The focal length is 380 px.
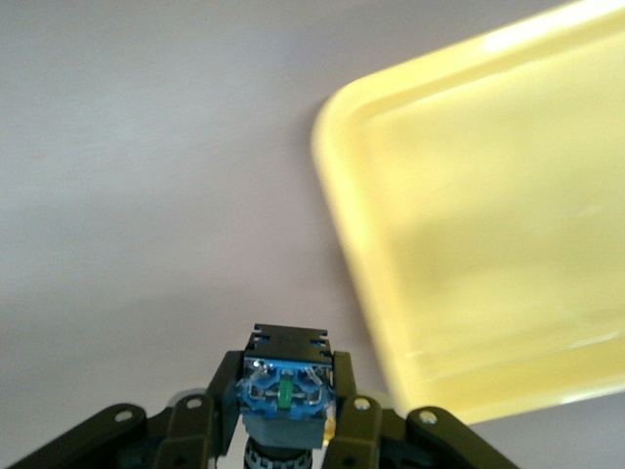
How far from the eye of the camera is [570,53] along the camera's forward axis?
0.235 metres

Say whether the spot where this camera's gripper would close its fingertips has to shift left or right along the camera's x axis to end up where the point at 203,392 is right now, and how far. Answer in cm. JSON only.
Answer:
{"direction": "left", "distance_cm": 2.6}

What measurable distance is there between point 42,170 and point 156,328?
146mm

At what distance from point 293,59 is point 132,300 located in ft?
0.720

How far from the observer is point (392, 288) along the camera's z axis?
0.938ft

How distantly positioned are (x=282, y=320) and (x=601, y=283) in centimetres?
24.3

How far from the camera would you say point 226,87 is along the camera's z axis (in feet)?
0.817

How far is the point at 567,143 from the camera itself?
0.826 ft

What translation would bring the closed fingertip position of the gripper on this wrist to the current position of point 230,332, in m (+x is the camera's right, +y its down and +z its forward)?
(-0.057, 0.018, 0.142)

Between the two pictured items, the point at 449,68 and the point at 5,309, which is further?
the point at 5,309

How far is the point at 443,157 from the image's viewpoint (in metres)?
0.257

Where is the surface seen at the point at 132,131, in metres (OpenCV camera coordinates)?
(-0.127, -0.073, 0.260)

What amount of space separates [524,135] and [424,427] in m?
0.220

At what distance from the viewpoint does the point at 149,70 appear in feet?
0.813

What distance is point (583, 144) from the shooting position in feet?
0.825

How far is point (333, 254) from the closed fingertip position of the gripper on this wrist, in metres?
0.128

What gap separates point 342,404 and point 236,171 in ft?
0.614

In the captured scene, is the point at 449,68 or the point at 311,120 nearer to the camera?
the point at 449,68

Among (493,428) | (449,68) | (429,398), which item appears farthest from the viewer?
(493,428)

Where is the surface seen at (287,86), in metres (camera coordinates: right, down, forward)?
(-0.018, -0.098, 0.247)

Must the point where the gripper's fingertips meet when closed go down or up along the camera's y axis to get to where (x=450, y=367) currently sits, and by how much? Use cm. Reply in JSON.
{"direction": "down", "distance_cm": 4.8}

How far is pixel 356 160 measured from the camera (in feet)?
0.845

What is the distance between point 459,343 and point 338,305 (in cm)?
10.3

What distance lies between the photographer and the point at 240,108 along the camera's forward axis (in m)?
0.253

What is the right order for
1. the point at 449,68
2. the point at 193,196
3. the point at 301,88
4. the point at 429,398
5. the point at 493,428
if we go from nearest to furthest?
1. the point at 449,68
2. the point at 301,88
3. the point at 193,196
4. the point at 429,398
5. the point at 493,428

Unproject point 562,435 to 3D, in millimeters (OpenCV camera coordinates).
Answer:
(214, 172, 323)

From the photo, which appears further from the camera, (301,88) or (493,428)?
(493,428)
